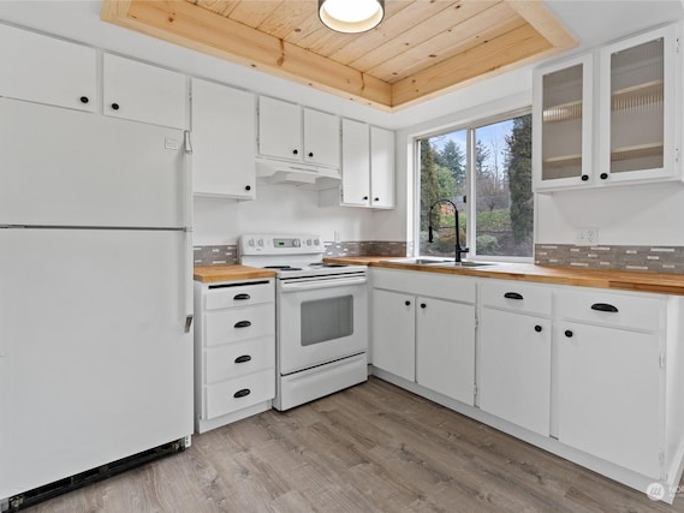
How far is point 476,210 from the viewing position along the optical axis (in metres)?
3.19

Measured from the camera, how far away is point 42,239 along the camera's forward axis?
5.54 ft

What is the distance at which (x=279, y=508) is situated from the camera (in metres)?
1.67

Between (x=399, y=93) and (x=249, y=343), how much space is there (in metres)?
2.24

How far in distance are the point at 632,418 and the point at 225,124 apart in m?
2.84

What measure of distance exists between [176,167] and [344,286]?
1.42 metres

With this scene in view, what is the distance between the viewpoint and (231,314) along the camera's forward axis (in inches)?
92.6

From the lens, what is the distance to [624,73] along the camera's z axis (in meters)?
2.02

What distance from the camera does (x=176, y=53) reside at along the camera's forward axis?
228cm

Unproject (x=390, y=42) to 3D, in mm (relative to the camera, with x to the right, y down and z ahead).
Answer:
(312, -1375, 2468)

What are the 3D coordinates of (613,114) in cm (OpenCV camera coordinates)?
(148, -77, 206)

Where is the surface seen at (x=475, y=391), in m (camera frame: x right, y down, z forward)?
(0.83, 0.83, 2.36)

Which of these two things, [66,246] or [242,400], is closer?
[66,246]

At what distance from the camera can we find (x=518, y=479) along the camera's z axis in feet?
5.95

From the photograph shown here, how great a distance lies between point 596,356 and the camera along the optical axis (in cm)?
181

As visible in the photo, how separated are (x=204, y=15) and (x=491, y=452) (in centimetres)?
285

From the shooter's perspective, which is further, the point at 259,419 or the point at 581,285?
the point at 259,419

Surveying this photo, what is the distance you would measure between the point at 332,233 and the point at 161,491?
2.41m

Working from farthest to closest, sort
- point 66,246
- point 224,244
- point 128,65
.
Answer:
1. point 224,244
2. point 128,65
3. point 66,246

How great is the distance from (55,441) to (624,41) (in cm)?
338

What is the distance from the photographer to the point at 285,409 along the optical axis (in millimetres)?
2565

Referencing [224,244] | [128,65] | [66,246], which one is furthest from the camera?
[224,244]
